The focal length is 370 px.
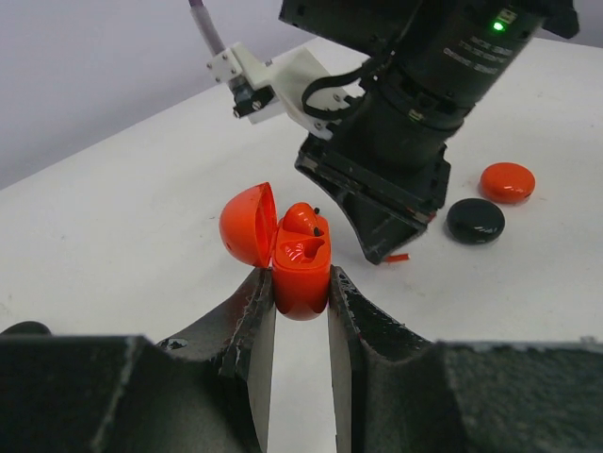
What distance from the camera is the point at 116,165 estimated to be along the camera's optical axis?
1.665ft

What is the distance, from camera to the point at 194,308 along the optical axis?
1.069ft

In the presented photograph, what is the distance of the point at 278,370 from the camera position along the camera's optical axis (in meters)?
0.277

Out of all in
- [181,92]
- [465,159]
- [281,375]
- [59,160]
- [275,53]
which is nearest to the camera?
[281,375]

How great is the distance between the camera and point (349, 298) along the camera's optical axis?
0.106 meters

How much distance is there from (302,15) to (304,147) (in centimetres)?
8.9

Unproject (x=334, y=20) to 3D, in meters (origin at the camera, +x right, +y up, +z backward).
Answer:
(0.015, 0.093, -0.162)

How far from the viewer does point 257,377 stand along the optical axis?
93 millimetres

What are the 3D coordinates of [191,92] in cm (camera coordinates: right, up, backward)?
(-19.4, 24.4, -64.9)

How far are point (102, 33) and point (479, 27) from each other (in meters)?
0.545

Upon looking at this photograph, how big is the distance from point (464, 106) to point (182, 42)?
55.1 cm

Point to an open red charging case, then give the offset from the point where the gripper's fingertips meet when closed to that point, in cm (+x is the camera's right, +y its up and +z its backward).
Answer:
[301, 269], offset (0.0, 0.5, 2.8)

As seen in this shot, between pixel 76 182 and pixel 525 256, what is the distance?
21.00 inches

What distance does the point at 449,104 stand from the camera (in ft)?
0.622

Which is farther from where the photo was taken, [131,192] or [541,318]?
[131,192]

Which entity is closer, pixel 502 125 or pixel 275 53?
pixel 502 125

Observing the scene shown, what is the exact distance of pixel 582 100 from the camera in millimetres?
469

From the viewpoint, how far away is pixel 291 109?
231 mm
